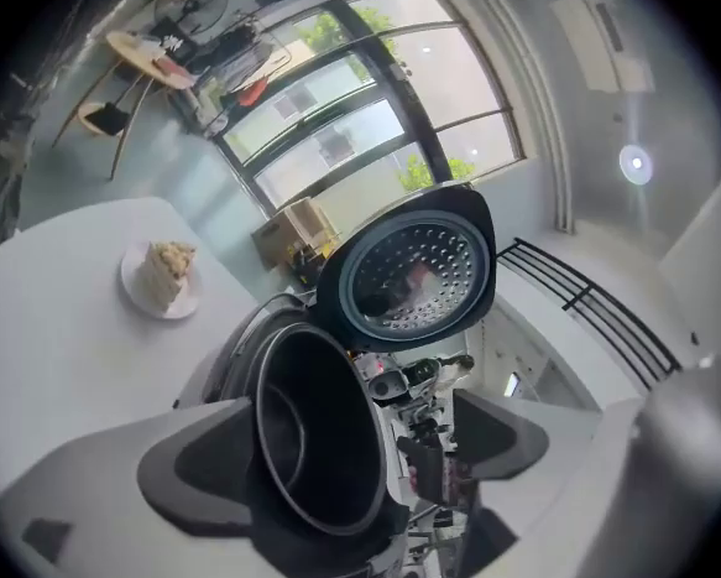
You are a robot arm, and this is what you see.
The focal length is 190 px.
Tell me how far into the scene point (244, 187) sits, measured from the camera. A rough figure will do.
Maybe 218 cm.

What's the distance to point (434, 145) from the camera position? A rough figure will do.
About 233 cm from the camera.

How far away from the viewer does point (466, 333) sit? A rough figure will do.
Close to 407 cm.

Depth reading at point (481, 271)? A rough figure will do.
Point (481, 271) sits about 26 cm away.

